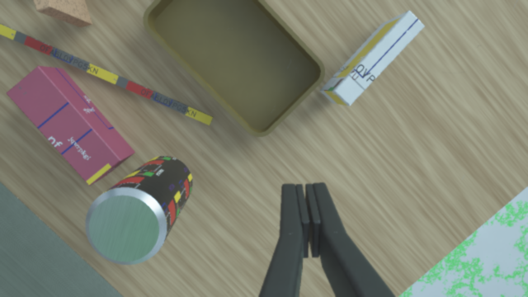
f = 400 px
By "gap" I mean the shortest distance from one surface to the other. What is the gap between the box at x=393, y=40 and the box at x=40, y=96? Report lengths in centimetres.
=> 18.6
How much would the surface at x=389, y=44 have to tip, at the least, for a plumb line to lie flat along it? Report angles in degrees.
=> 90
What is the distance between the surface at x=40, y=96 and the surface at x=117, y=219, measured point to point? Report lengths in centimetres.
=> 14.6
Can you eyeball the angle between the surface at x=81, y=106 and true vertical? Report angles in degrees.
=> 0
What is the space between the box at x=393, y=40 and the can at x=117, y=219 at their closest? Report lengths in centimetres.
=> 14.6
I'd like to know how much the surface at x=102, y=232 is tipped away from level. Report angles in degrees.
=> 0
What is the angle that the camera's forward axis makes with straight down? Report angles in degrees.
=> 9
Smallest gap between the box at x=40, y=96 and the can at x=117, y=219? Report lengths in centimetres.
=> 1.4
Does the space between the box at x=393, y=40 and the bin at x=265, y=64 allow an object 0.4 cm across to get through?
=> yes
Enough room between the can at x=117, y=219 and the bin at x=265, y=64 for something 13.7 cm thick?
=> no
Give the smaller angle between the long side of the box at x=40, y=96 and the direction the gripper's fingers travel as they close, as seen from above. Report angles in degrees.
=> 53
